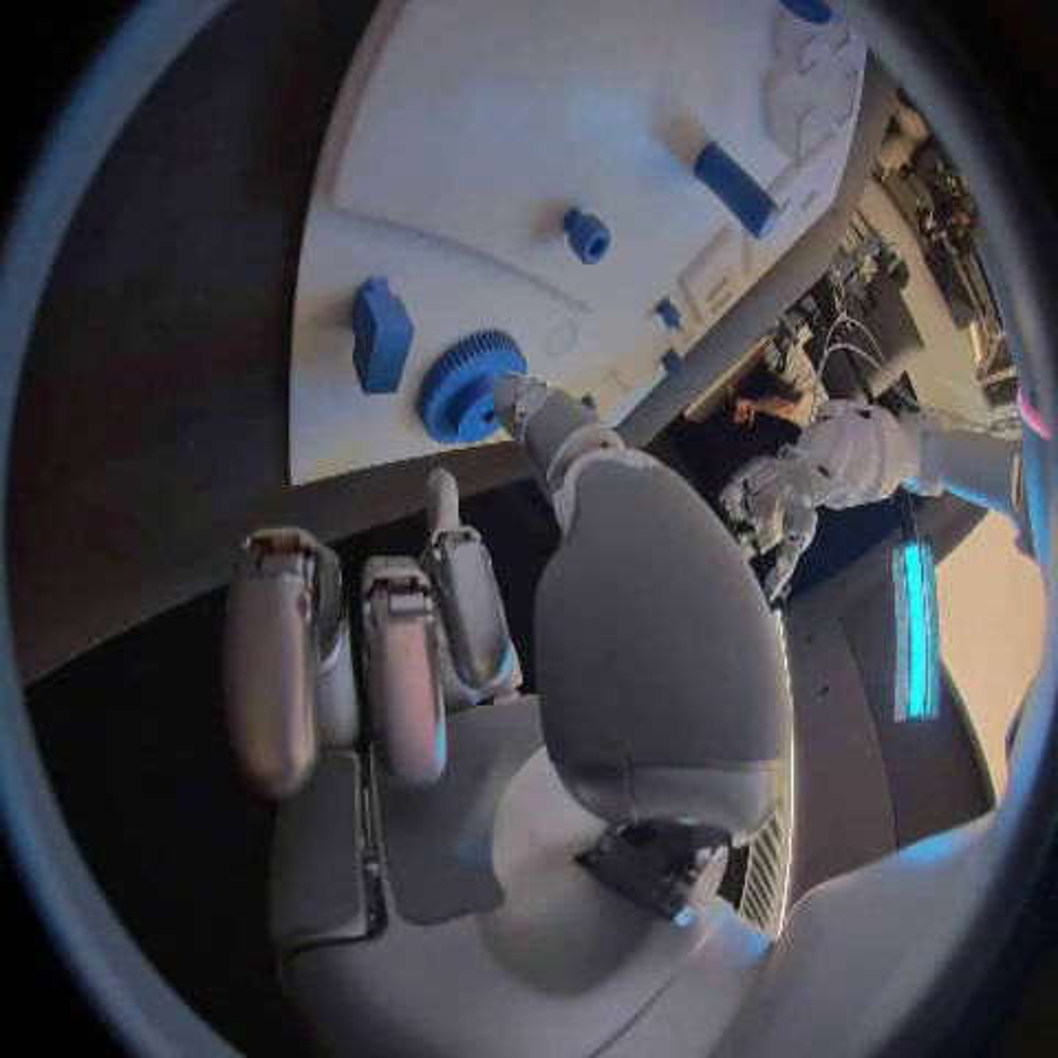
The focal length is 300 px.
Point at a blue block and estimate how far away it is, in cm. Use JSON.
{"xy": [378, 336], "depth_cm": 6.9}
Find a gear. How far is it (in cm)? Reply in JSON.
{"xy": [470, 386], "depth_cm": 13.2}
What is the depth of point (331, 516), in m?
0.18
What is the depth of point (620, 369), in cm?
25.1
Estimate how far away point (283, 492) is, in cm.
13.3
